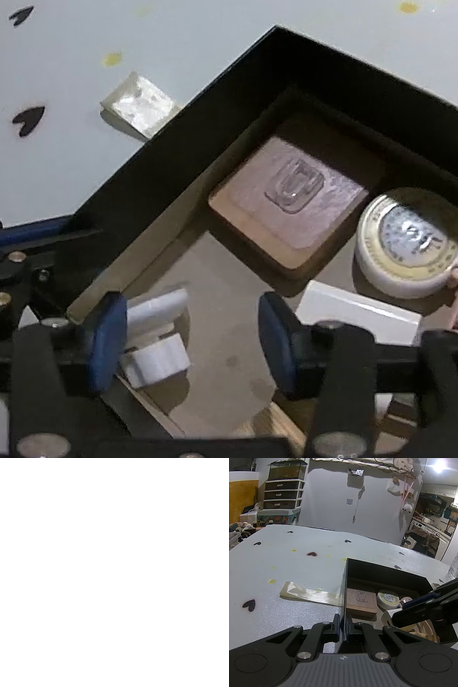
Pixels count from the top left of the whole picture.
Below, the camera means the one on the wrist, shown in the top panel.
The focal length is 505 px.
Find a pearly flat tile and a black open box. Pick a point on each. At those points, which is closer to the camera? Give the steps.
Pearly flat tile: pixel (138, 108), depth ≈ 32.6 cm
Black open box: pixel (382, 91), depth ≈ 21.2 cm
Compare the depths: 21.2 < 32.6
Closer to the camera: black open box
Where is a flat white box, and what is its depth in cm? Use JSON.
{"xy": [362, 307], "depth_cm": 19.0}
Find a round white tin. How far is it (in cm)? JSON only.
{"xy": [413, 243], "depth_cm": 20.9}
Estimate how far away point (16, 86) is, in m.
0.394
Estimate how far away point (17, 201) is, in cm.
32.1
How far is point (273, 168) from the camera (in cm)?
25.5
